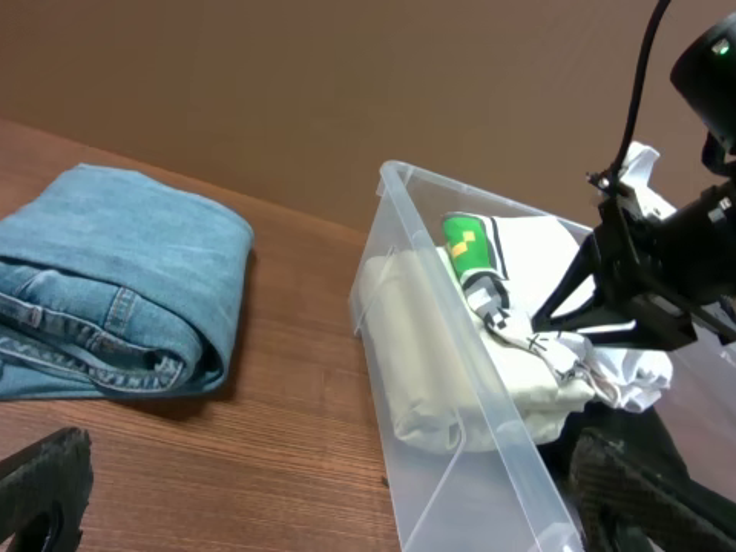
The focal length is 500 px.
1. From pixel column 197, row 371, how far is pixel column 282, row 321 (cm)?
11.7
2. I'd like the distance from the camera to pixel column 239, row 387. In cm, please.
33.5
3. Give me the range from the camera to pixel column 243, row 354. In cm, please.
36.1
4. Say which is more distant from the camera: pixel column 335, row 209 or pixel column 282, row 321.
pixel column 335, row 209
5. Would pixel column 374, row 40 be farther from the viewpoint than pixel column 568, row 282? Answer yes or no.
yes
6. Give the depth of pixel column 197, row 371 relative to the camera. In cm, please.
30.5
